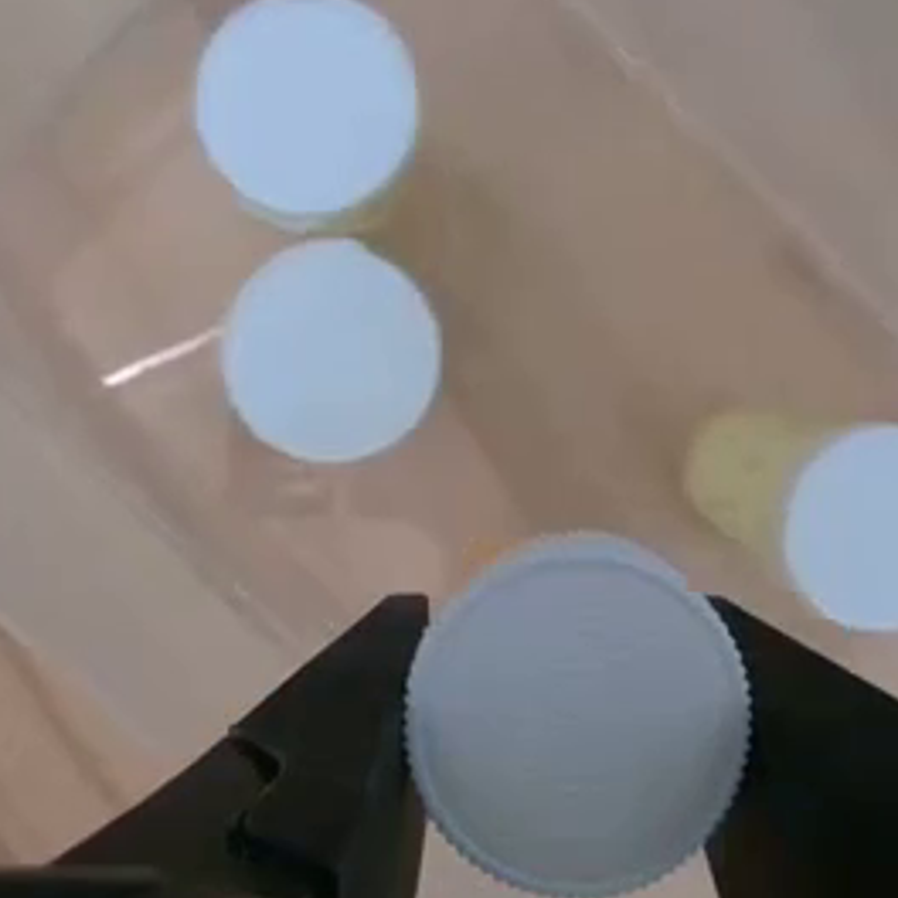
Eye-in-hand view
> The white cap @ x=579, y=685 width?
2.5 cm
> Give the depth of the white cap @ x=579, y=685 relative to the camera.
8.0 cm
